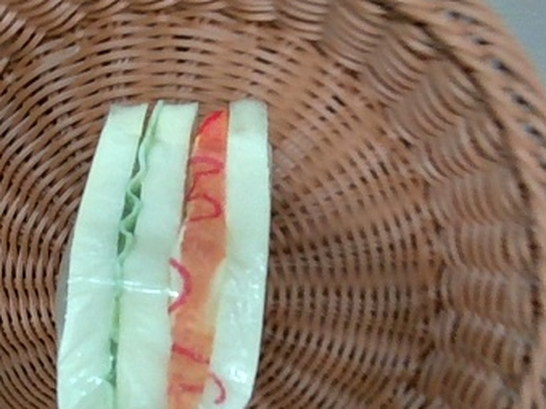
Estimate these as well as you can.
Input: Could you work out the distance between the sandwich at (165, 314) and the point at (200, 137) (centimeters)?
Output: About 5.4cm, straight-line.
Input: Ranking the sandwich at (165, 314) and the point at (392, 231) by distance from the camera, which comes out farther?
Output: I think the point at (392, 231).
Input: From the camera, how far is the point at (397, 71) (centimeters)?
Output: Maybe 23.1cm.
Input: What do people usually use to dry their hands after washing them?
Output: A towel
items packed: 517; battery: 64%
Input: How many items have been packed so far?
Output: 517 items
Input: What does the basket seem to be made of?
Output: Woven wicker or something like it
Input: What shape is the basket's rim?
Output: The rim is curved, as if it were round or oval.
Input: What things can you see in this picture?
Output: A wrapped sandwich, which looks like a toy, and a brown woven basket.
